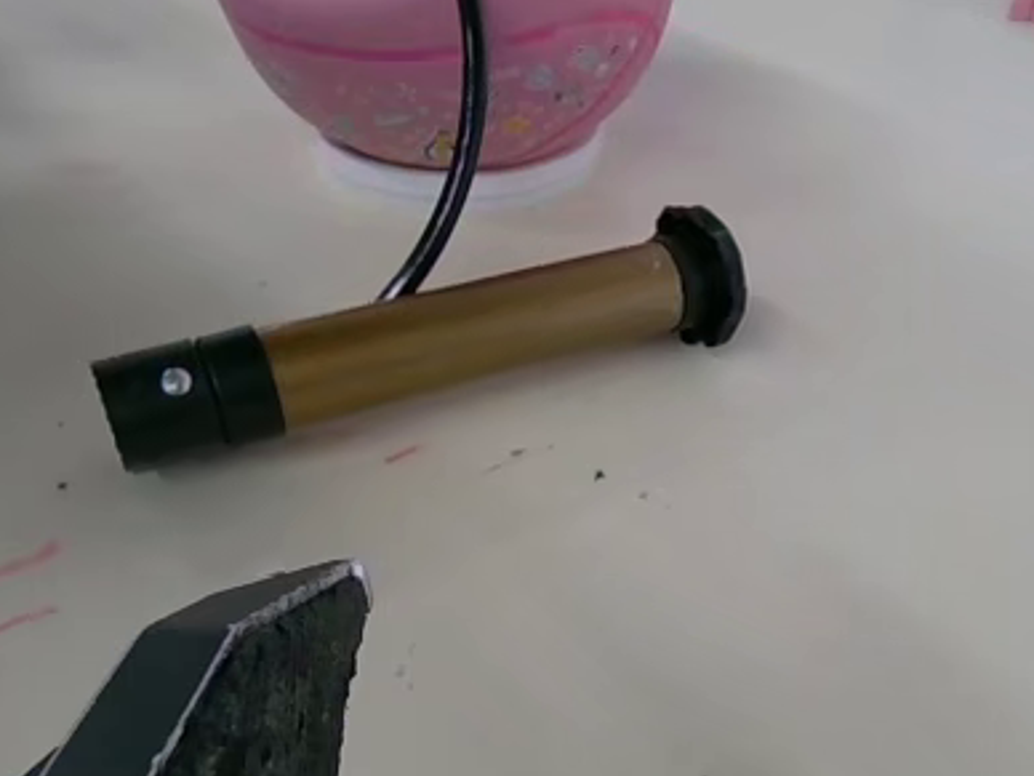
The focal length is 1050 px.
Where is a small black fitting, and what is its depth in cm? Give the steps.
Pixel: (694, 238)
Opposite edges: (689, 206), (721, 343)
Apparent span = sqrt((721 - 689)^2 + (343 - 206)^2) = 141 px
Actual span ≈ 4.2 cm
Distance from the camera = focal length * actual span / apparent span = 1050 * 4.2 / 141 = 31.3 cm
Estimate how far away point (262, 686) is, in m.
0.076
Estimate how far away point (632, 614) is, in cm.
24.8
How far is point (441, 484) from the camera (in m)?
0.282
